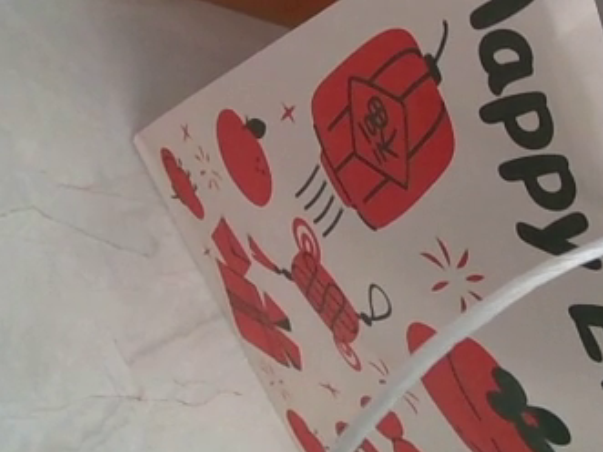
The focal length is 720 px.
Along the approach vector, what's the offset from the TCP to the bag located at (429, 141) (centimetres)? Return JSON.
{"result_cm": 9.3}
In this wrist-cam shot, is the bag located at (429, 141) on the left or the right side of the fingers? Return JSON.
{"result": "right"}
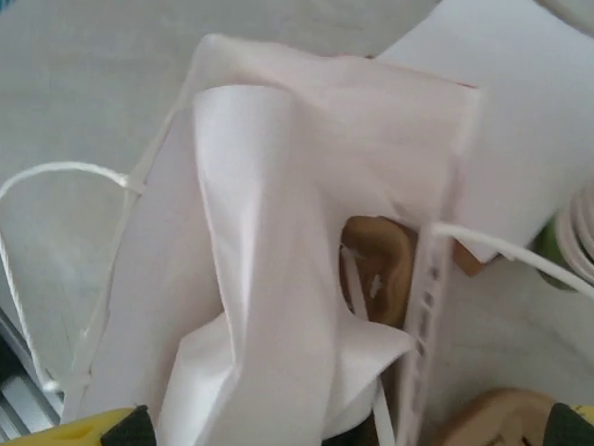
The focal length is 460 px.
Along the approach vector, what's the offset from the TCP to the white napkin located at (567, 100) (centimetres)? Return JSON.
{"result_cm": 33.0}
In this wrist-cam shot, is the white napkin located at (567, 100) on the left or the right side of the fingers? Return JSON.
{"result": "right"}
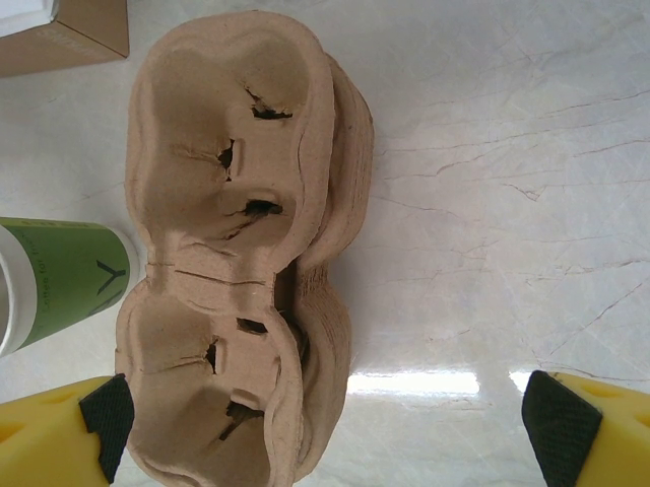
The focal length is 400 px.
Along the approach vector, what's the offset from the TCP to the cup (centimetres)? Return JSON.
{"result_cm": 12.3}
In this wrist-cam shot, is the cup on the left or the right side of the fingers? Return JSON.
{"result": "left"}
